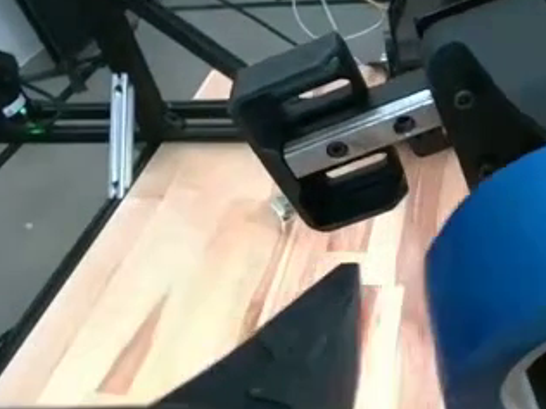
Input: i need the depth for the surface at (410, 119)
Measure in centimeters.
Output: 15.2
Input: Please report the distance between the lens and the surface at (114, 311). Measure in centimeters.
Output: 59.9
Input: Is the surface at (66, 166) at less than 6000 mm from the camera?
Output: yes
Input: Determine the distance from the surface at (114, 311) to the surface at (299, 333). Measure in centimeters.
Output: 55.2
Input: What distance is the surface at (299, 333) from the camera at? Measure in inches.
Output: 3.0
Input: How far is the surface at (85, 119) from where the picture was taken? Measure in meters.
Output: 0.873
